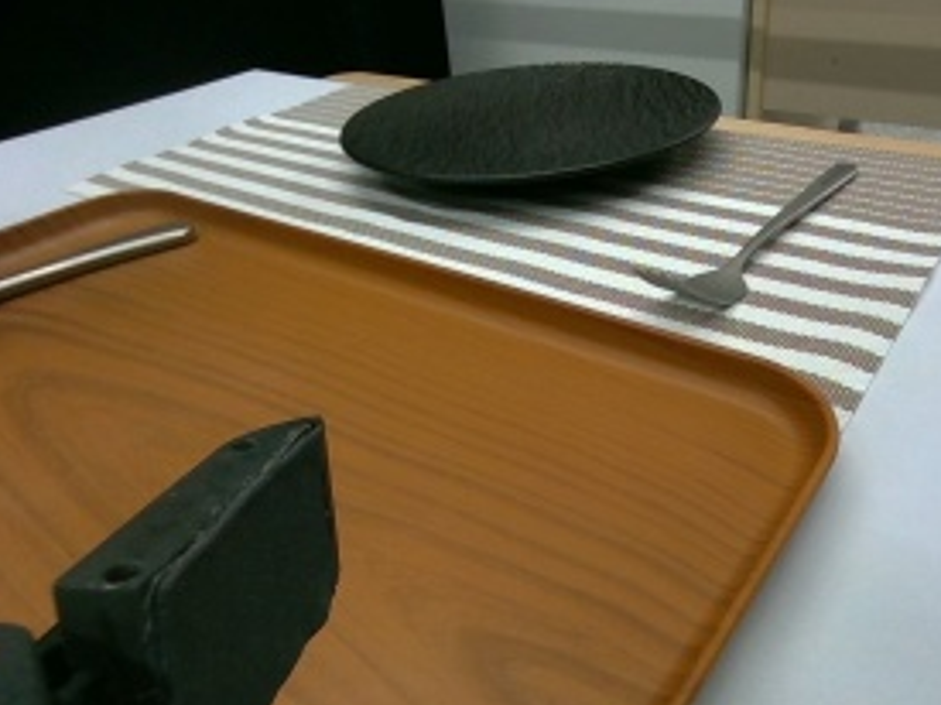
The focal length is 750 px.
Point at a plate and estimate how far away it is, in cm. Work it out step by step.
Location: (538, 121)
Opposite edges: (344, 147), (718, 100)
Size in pixels = √((718 - 344)² + (147 - 100)²) = 377 px
Physical size ≈ 20.1 cm
Distance = focal length × physical size / size in pixels = 750 × 20.1 / 377 = 40.0 cm
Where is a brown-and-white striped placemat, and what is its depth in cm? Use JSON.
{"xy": [556, 241], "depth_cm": 32.7}
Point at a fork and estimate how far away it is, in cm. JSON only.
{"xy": [720, 289], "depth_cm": 28.3}
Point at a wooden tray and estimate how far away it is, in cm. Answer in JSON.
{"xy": [583, 463], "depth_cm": 20.7}
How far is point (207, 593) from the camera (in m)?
0.065
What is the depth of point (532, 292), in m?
0.292
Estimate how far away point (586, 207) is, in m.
0.357
